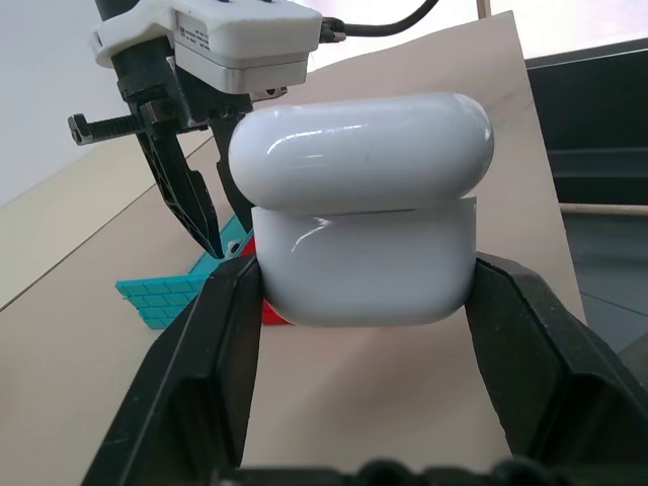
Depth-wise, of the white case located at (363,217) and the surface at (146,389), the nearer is the surface at (146,389).
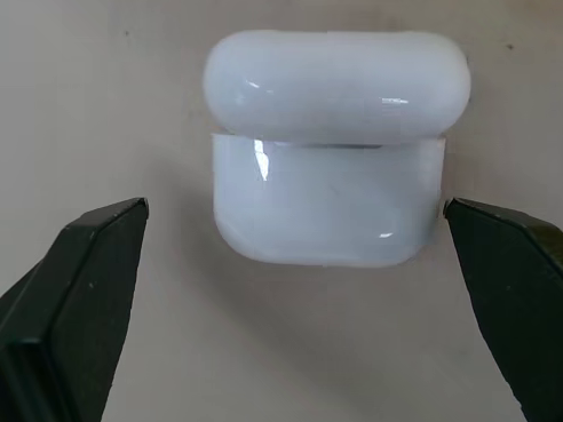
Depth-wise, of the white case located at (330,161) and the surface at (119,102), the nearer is the white case located at (330,161).
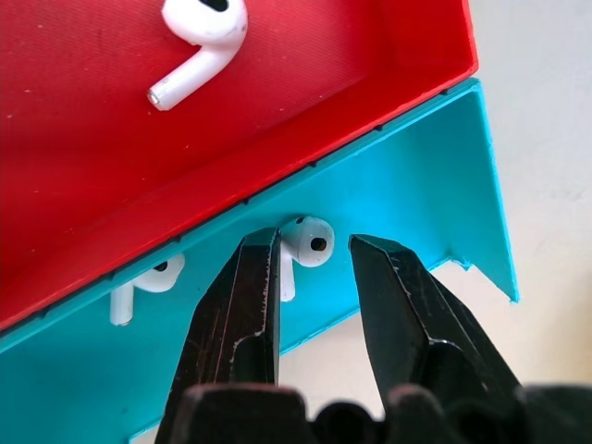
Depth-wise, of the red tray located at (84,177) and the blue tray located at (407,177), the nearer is the red tray.
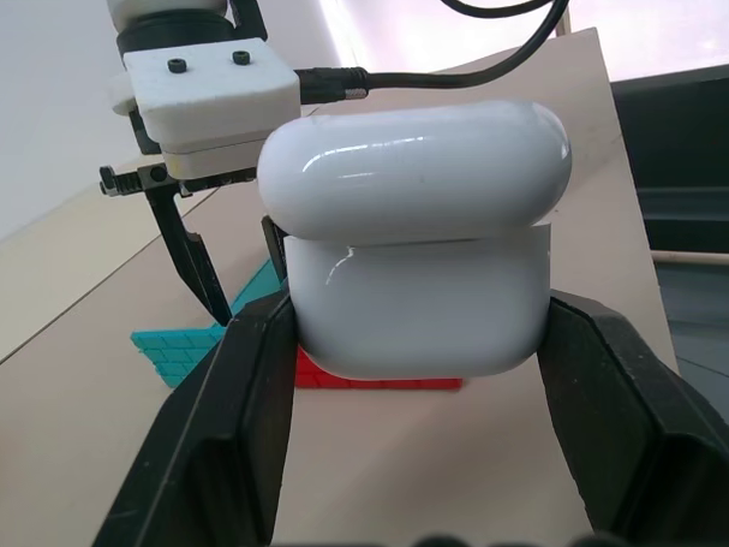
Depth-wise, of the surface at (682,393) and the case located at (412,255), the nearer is the surface at (682,393).
